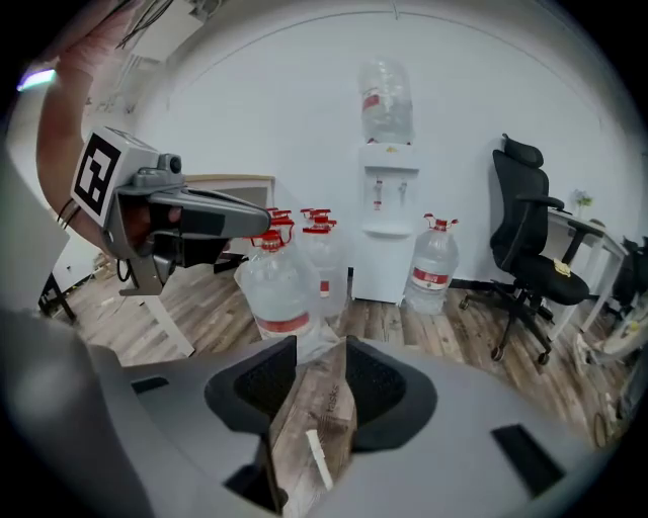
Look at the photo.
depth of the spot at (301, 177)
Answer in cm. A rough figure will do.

approx. 94 cm

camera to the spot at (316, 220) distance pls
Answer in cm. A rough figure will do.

approx. 65 cm

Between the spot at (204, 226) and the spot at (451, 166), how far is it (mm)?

approx. 1142 mm

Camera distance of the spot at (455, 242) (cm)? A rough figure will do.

approx. 66 cm

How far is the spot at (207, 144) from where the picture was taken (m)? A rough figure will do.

approx. 0.97 m

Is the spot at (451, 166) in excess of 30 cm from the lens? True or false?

true

